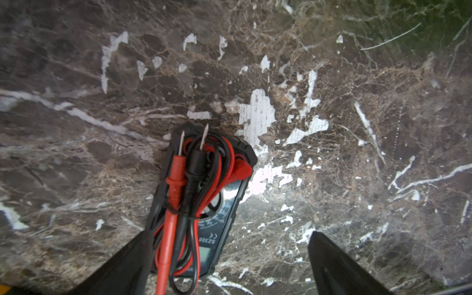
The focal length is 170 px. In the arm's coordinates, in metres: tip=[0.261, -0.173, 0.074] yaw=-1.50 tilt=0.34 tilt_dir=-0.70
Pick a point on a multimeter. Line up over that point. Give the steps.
Multimeter: at (204, 229)
Going straight down, the gripper lands at: (220, 207)
Offset right in the image ≈ -0.012 m
Offset up in the image ≈ -0.018 m
Image right, in the arm's axes = (cos(yaw), sin(yaw)) = (cos(-1.50), sin(-1.50)) = (0.071, -0.997)
Image up, in the arm's axes = (-sin(yaw), cos(yaw)) = (0.997, 0.071)
Move = offset right × image right + offset up × image up = -0.012 × (0.071, -0.997) + (-0.018) × (0.997, 0.071) = (-0.019, 0.011) m
New position = tip + move = (0.261, -0.173) + (-0.019, 0.011) = (0.242, -0.162) m
Distance to move = √((-0.019)² + 0.011²) = 0.022 m
Lined up before moving (within 0.02 m)? 0.022 ≥ 0.02, so no
